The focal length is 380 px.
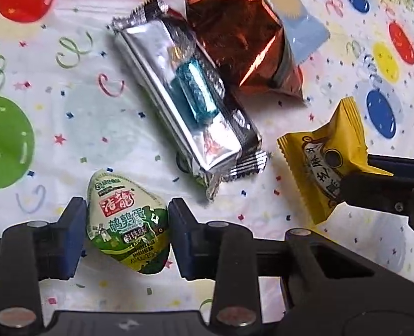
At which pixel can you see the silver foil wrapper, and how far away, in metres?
[181,93], 0.204 metres

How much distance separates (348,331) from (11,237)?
0.272ft

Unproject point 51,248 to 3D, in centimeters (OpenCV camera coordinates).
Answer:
(-4.4, 2.4, 10.1)

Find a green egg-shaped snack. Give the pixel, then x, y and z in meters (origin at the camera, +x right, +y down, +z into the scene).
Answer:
(128,227), at (-0.030, 0.024, 0.146)

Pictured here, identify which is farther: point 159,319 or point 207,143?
point 207,143

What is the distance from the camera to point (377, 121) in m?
0.30

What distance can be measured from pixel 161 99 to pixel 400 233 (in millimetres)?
219

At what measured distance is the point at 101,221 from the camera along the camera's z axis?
5.82 inches

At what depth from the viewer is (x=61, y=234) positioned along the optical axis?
105mm

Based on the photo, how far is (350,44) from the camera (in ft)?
1.06

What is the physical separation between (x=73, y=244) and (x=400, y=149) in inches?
11.41

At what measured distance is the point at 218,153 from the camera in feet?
0.67

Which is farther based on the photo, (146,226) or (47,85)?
(47,85)

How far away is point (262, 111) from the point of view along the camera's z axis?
251 millimetres

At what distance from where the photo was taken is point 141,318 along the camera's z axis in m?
0.06

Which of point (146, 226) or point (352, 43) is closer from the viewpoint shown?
point (146, 226)

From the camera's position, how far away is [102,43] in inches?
8.55

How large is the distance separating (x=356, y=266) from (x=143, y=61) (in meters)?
0.16

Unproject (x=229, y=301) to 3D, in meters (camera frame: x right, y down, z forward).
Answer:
(0.005, 0.027, 0.073)
